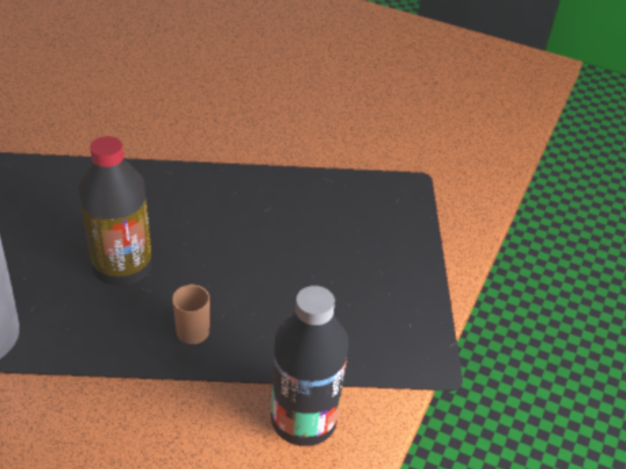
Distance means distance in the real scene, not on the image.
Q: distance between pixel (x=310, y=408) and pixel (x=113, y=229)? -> 11 inches
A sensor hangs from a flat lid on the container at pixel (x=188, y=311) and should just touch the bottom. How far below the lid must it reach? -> 2 inches
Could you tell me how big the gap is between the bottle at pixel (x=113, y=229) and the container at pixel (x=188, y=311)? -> 3 inches
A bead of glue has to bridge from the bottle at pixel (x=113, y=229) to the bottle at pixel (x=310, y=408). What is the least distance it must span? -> 8 inches
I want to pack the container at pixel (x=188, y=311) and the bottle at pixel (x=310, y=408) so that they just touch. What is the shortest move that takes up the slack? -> 4 inches
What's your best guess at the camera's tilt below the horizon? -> 43°
